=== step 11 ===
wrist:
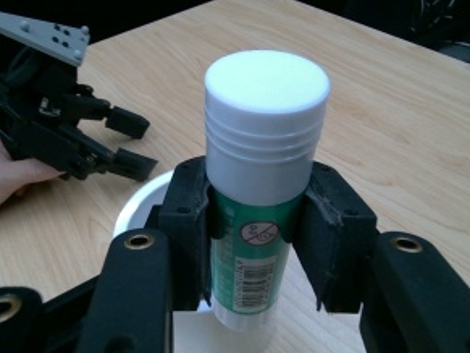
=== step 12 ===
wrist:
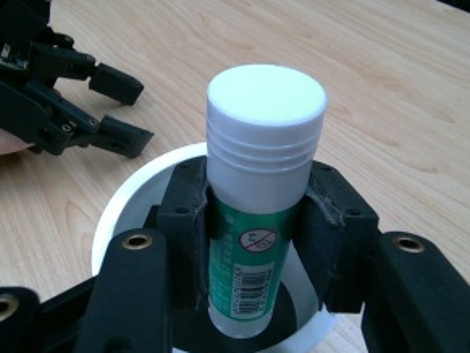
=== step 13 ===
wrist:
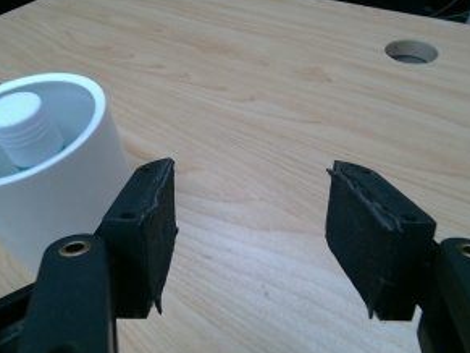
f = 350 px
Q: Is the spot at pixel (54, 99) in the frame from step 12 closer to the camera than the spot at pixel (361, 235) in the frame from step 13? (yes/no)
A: No
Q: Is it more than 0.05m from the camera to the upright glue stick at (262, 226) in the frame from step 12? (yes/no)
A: Yes
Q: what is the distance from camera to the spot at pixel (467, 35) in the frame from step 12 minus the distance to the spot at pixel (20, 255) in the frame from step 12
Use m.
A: 0.161
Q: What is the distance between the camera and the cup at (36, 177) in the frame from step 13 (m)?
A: 0.138
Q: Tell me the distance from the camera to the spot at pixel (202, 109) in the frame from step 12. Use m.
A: 0.302
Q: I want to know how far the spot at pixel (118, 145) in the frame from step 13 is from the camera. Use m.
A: 0.181
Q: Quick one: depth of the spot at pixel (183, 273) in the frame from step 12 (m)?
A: 0.078
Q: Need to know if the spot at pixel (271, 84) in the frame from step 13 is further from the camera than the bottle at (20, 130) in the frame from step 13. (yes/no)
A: Yes
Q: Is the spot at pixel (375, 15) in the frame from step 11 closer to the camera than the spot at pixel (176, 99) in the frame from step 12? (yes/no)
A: No
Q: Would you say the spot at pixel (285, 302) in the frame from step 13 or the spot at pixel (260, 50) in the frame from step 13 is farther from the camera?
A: spot at pixel (260, 50) in the frame from step 13
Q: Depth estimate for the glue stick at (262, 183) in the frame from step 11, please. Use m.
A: 0.081
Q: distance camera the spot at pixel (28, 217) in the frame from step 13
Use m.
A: 0.149
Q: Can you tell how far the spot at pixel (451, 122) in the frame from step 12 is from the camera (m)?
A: 0.289
